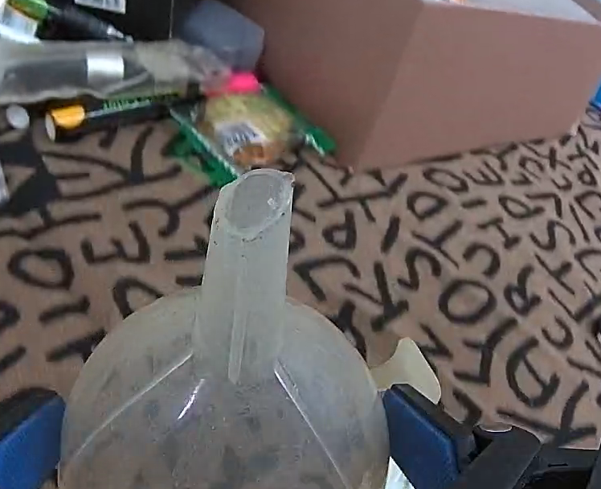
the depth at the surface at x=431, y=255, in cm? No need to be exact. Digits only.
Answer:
32
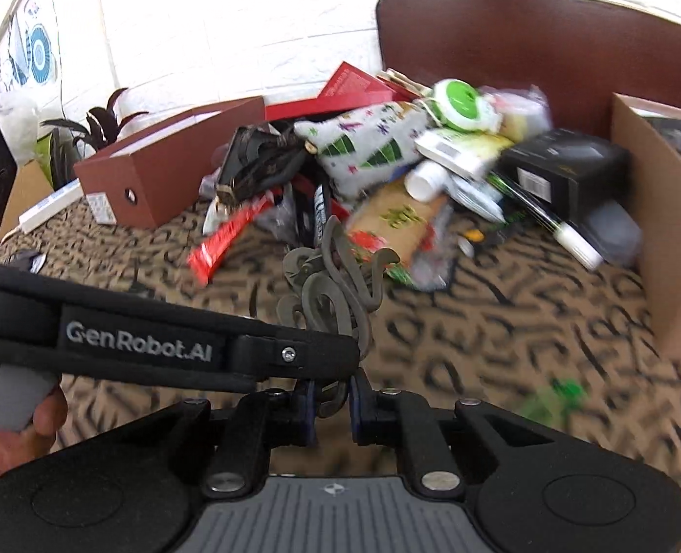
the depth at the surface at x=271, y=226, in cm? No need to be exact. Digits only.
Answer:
34
